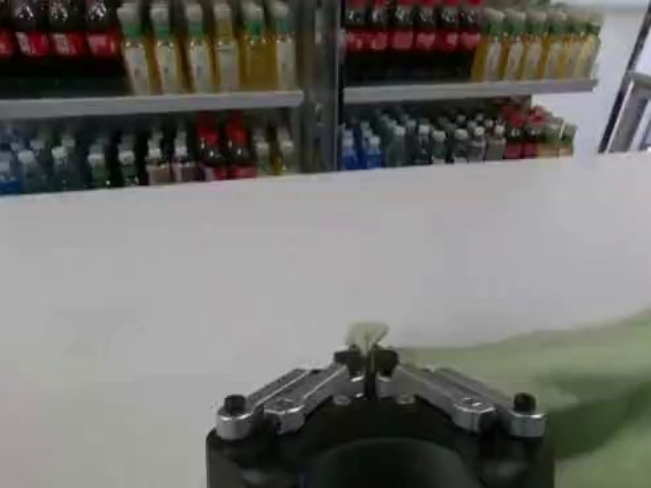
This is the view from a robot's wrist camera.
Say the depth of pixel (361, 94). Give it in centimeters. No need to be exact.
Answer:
Its depth is about 121cm.
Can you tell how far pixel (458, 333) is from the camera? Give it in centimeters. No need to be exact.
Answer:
Pixel (458, 333) sits about 32cm away.
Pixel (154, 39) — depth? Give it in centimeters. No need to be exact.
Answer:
The depth is 107cm.
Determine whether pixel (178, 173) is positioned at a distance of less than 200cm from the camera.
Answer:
yes
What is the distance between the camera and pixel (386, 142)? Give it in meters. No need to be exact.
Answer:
Estimated at 1.36m.
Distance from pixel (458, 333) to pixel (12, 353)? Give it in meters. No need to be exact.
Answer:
Estimated: 0.31m.
